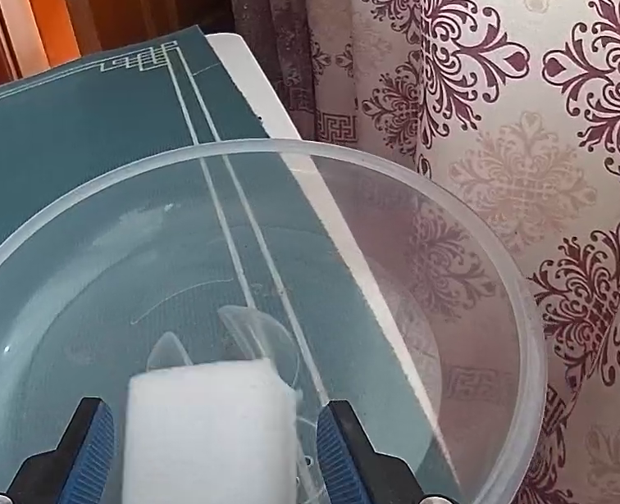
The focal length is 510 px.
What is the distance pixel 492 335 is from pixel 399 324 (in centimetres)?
4.3

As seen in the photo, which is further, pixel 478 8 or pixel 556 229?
pixel 556 229

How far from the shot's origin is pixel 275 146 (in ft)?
0.80

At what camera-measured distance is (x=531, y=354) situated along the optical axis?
144 mm

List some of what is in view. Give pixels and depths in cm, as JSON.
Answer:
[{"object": "bowl", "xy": [15, 289], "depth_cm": 19.3}, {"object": "small white sponge", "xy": [207, 461], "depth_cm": 12.2}]

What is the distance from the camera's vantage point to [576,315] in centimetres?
32.6

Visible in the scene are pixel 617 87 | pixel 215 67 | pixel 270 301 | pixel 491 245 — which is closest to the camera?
pixel 491 245

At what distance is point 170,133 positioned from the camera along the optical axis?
1.098 ft

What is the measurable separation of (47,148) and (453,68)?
291mm

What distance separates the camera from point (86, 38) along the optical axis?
55.7 cm

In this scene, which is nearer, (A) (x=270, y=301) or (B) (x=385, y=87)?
(A) (x=270, y=301)

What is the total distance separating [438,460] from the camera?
0.502 ft

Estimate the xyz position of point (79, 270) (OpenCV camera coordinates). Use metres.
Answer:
(-0.107, 0.008, 0.218)

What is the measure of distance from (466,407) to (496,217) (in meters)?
0.17

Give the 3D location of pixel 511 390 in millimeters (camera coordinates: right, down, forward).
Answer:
(63, 40, 141)

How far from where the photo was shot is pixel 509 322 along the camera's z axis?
15.9 centimetres

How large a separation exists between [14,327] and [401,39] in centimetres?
47.7

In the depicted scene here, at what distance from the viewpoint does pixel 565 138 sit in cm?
26.0
